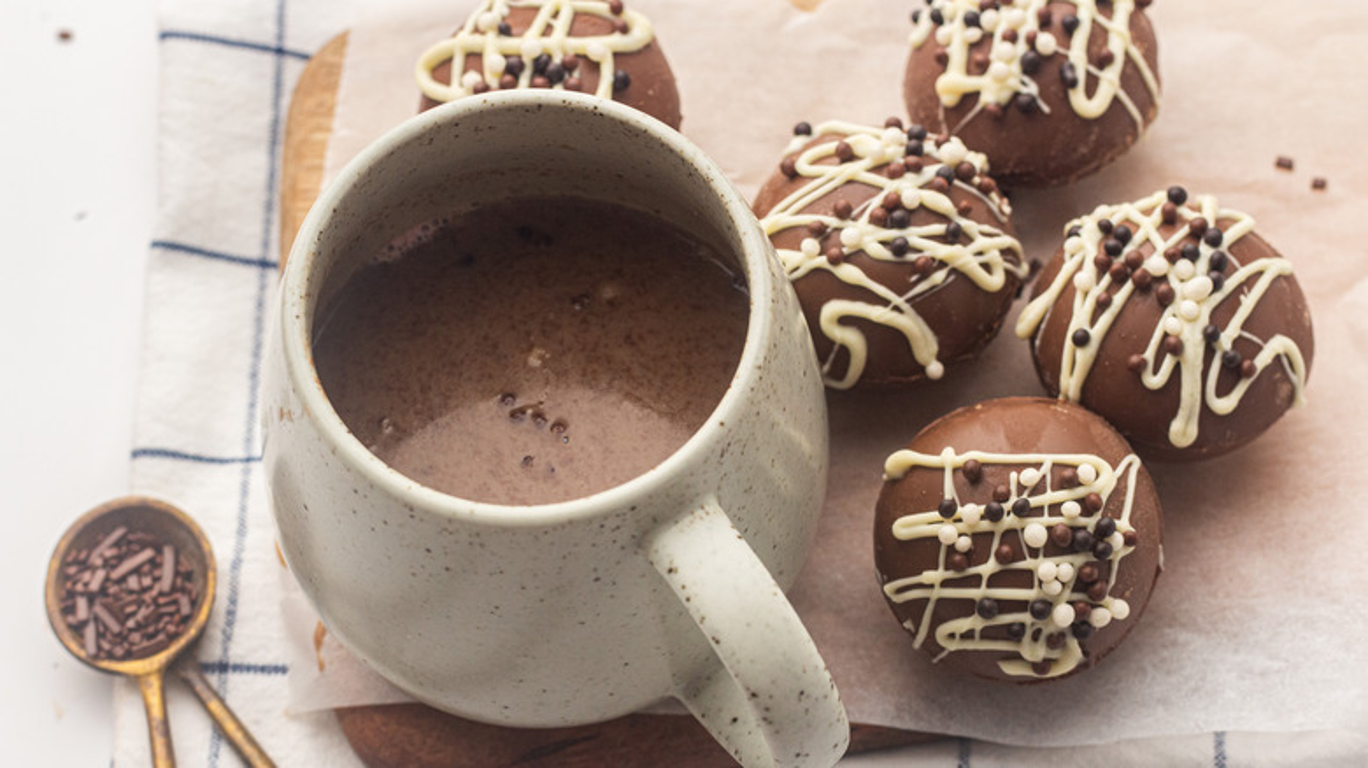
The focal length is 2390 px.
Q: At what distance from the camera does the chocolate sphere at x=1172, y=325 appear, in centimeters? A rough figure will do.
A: 45 centimetres
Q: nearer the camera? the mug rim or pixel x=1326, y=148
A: the mug rim
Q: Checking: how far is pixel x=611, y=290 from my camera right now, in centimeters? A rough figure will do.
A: 42 centimetres
